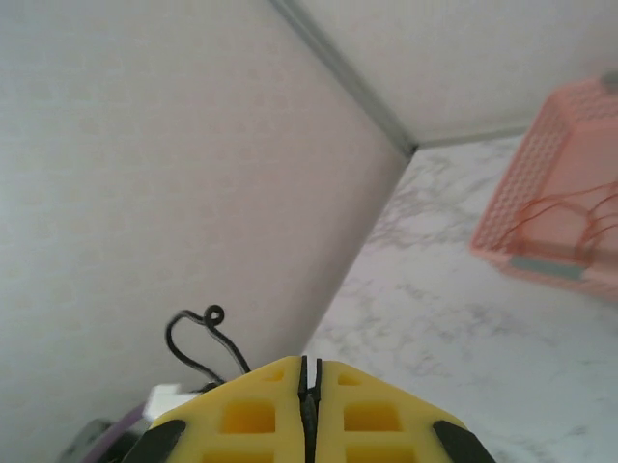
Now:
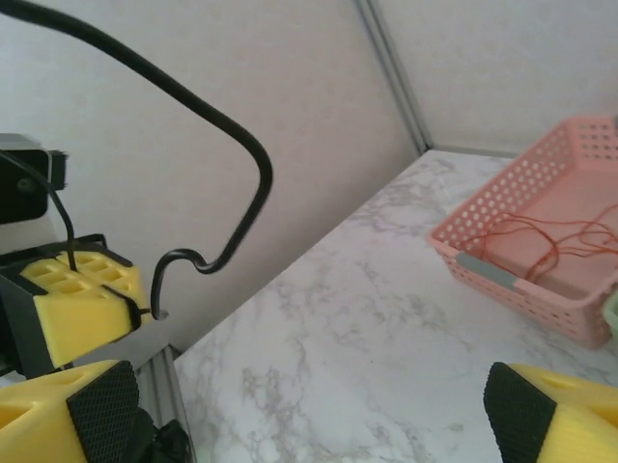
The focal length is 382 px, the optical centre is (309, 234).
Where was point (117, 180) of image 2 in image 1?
[141, 289]
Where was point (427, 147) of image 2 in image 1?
[413, 147]
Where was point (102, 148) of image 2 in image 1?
[117, 263]
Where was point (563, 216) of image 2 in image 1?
[584, 184]
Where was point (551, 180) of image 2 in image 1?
[556, 152]
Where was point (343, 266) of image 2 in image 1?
[384, 293]
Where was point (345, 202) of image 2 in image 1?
[355, 226]
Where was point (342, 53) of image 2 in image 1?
[307, 90]
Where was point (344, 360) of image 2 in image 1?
[430, 391]
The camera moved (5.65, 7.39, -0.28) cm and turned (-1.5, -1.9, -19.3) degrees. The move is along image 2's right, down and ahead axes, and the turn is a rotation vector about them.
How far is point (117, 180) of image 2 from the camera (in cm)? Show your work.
Match in image 1: (141, 289)
Lens distortion: small
Corrected for the turn = (141, 289) rotated by (1.5, 1.9, 19.3) degrees = (149, 223)
Disparity in y = 223 - 180 = 43 px
Pixels from centre = 223 - 234 = -11 px
Depth = (focal length * move down - pixels from centre * move ahead) / disparity = (382 * 7.39 - (-11) * (-0.28)) / 43 = (2822.98 - 3.08) / 43 = 2819.9 / 43 = 65.6 cm
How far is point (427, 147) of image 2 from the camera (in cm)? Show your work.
Match in image 1: (413, 147)
Lens distortion: small
Corrected for the turn = (413, 147) rotated by (1.5, 1.9, 19.3) degrees = (452, 178)
Disparity in y = 178 - 147 = 31 px
Pixels from centre = 178 - 234 = -56 px
Depth = (focal length * move down - pixels from centre * move ahead) / disparity = (382 * 7.39 - (-56) * (-0.28)) / 31 = (2822.98 - 15.68) / 31 = 2807.3 / 31 = 90.6 cm
